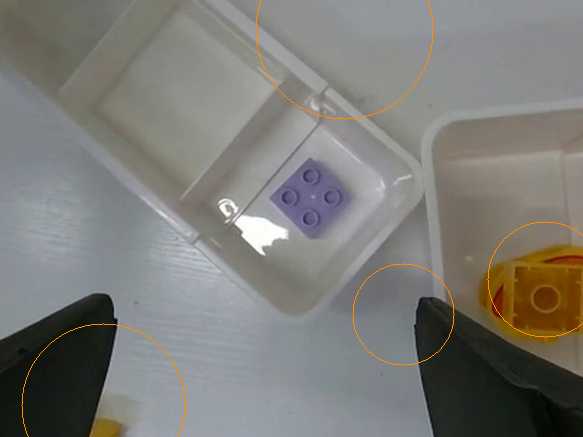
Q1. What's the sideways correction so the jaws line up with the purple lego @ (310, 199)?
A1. 1.9 cm to the right

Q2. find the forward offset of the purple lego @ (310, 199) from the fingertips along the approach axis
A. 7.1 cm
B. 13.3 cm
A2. B

